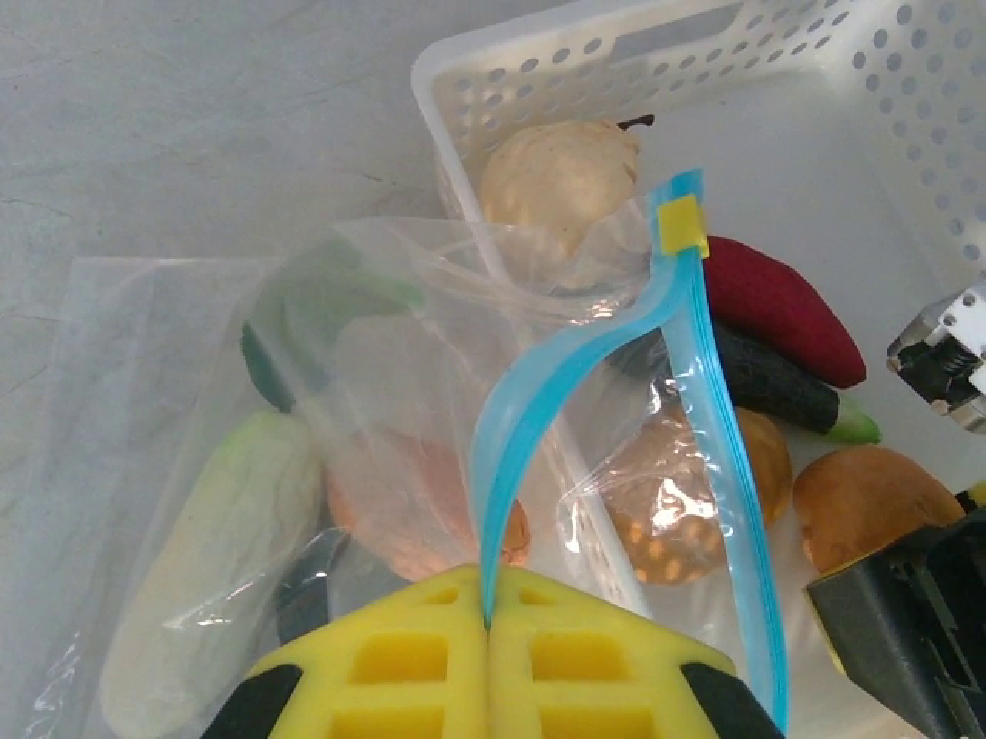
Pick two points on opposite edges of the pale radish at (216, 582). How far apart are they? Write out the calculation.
True span ≈ 4.8 cm
Edges: (160, 552), (267, 610)
Apparent span = √((267 − 160)² + (610 − 552)²) = 122 px
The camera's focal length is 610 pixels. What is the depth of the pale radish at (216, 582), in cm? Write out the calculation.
Distance from the camera = focal length × true span ÷ apparent span = 610 × 4.8 ÷ 122 = 24.0 cm
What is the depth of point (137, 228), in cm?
29.3
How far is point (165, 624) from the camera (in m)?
0.235
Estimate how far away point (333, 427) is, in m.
0.258
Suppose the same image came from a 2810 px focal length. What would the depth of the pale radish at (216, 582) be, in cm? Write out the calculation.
Distance from the camera = focal length × true span ÷ apparent span = 2810 × 4.8 ÷ 122 = 110.6 cm
